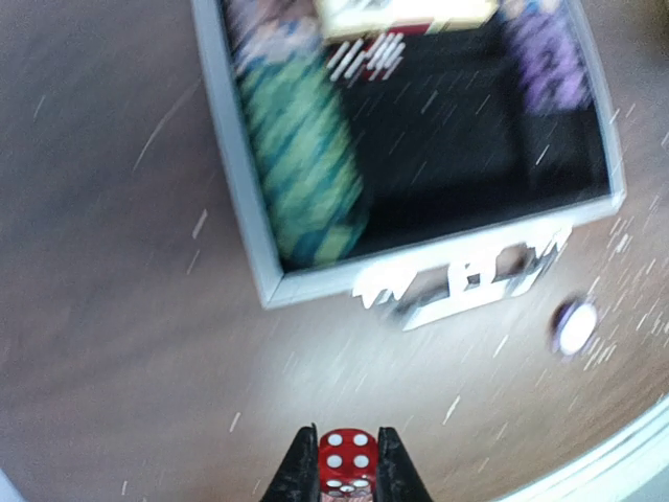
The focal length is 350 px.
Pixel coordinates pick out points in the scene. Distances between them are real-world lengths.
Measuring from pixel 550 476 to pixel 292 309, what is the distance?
0.879 feet

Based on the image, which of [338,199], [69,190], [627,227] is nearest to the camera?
[338,199]

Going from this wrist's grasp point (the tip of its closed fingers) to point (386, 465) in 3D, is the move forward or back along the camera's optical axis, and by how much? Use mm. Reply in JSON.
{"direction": "back", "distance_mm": 21}

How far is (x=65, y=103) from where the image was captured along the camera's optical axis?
6.38 inches

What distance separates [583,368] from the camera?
21.4 cm

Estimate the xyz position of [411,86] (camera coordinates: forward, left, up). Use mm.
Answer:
(169, -36, 93)

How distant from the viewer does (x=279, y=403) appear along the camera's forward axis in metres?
0.203

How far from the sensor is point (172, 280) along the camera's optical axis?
0.186 m

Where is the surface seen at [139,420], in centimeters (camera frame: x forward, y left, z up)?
(20.1, 14.2, -11.1)

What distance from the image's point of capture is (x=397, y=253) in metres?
0.157

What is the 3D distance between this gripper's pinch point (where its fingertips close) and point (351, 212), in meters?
0.095

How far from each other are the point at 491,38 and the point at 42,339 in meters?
0.352

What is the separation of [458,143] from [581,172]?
0.260 ft

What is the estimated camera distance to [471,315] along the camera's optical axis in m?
0.200

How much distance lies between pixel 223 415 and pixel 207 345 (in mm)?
50

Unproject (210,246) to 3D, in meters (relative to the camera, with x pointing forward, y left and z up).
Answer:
(0.184, 0.073, 0.008)

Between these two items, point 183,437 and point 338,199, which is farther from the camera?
point 183,437

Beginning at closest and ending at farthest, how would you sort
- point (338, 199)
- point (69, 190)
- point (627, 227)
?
1. point (338, 199)
2. point (69, 190)
3. point (627, 227)

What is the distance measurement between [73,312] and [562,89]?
0.316 metres

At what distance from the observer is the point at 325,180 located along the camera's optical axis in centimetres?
14.3

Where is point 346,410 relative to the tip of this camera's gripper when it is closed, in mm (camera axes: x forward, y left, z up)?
(113, -1, -40)

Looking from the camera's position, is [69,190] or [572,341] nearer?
[69,190]

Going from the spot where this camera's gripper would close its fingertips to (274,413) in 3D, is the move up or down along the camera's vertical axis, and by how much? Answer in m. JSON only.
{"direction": "down", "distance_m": 0.042}

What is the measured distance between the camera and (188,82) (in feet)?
0.550

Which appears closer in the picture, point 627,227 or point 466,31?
point 466,31

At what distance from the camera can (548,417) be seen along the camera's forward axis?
0.719ft

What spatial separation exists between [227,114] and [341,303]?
11.5 centimetres
